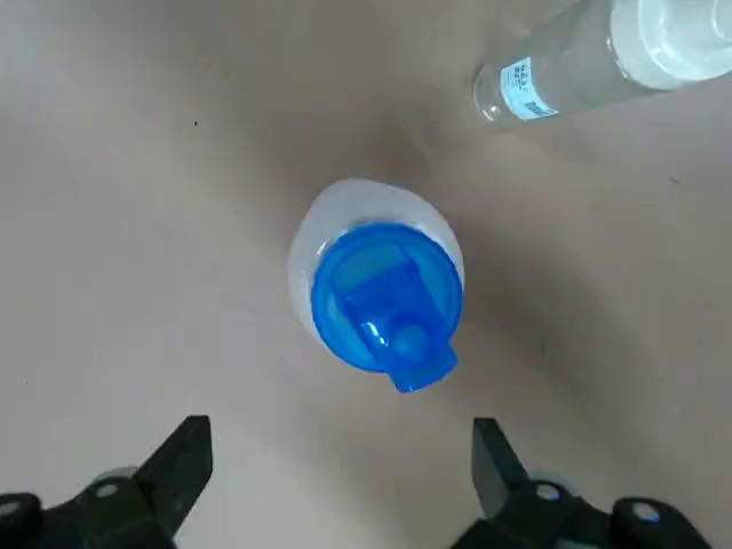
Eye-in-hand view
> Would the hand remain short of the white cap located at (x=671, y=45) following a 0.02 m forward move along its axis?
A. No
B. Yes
B. Yes
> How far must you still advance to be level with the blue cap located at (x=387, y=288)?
0.021 m
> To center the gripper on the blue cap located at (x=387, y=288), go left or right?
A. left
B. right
B. right
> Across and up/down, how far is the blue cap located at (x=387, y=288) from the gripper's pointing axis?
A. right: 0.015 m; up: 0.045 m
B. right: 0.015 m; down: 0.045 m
A. right: 0.015 m; up: 0.045 m
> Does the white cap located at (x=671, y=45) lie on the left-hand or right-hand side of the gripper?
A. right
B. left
A. right
